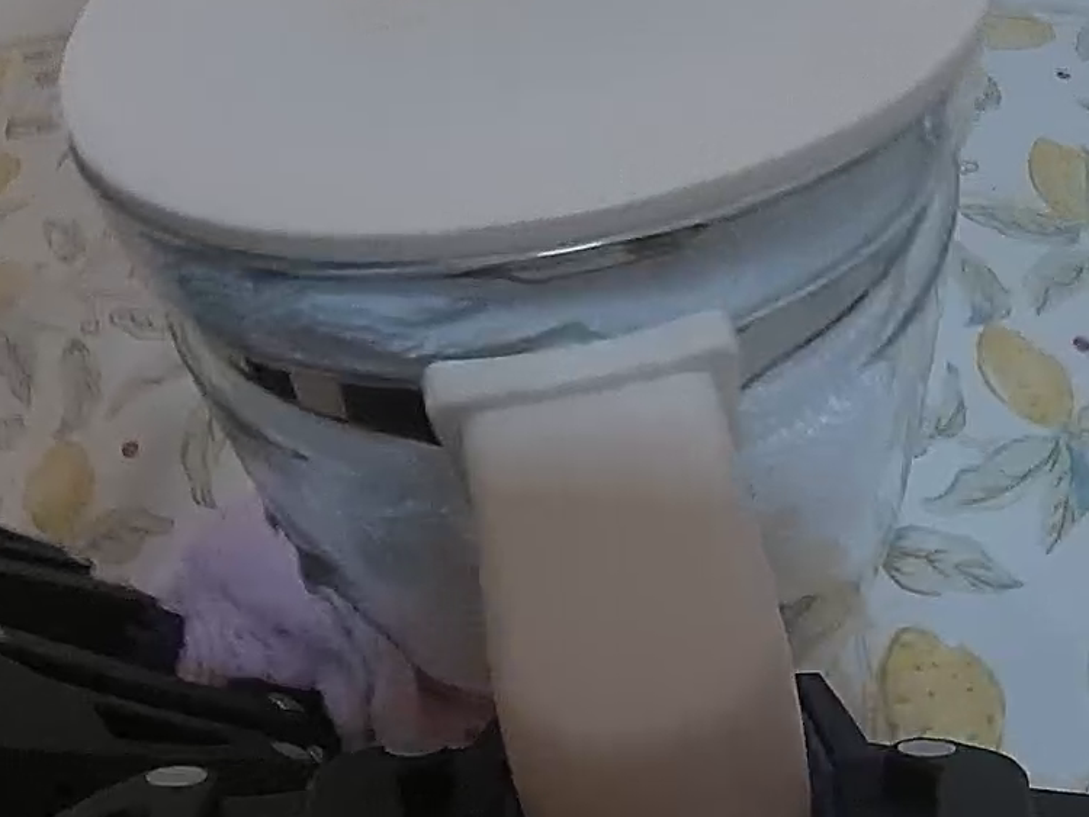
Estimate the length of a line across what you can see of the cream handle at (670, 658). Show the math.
Actual size ≈ 2.8 cm
Edge pixels: (494, 690), (784, 638)
Size in pixels = √((784 - 494)² + (690 - 638)²) = 295 px
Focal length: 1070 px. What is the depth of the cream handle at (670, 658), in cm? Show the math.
Depth = focal length · actual size / size in pixels = 1070 · 2.8 / 295 = 10.2 cm
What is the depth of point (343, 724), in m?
0.194
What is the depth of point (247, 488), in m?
0.301
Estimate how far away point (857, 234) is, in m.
0.119
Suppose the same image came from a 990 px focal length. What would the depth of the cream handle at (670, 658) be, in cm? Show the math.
Depth = focal length · actual size / size in pixels = 990 · 2.8 / 295 = 9.4 cm
